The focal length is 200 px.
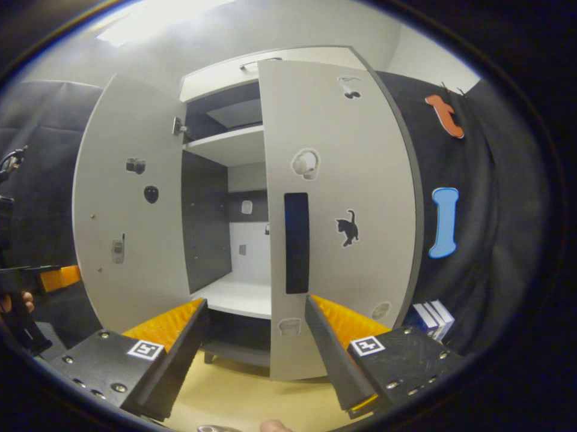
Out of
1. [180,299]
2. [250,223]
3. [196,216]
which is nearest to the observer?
[180,299]

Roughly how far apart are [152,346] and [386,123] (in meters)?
0.425

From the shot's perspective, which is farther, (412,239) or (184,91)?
(184,91)

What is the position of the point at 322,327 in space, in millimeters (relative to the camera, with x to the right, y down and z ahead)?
(26, 81, 105)

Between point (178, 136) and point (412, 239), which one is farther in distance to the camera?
point (178, 136)

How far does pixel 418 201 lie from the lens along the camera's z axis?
0.276m

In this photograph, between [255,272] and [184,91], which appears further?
[255,272]

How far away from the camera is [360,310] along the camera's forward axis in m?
0.288

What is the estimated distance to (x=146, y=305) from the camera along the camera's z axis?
26.7cm

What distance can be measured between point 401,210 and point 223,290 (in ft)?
1.639

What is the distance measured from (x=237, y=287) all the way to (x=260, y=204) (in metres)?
0.324

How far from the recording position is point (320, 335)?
105mm

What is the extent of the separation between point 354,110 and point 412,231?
0.832ft

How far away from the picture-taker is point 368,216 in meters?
0.285

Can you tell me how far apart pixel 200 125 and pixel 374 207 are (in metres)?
0.508

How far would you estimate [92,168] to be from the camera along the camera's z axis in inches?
6.76

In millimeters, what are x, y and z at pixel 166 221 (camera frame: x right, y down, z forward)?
(-258, 12, 349)

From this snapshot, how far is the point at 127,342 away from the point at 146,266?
1.018ft

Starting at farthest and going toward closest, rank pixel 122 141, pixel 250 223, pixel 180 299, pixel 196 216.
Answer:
pixel 250 223 > pixel 196 216 > pixel 180 299 > pixel 122 141

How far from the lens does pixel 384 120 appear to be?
0.284 m

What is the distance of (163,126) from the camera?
319mm

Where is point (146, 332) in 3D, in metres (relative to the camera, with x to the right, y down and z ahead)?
(-0.079, 0.079, 0.070)

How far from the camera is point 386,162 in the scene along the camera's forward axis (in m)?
0.284
